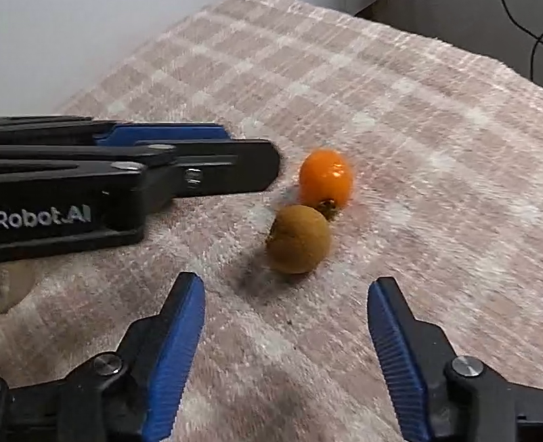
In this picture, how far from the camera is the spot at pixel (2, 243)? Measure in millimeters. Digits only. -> 77
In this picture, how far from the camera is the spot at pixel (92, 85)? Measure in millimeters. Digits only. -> 295
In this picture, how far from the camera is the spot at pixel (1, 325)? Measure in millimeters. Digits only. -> 179
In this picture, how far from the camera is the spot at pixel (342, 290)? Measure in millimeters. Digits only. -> 164
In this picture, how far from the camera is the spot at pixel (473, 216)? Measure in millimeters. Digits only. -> 169
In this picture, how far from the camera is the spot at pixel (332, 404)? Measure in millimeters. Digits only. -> 138
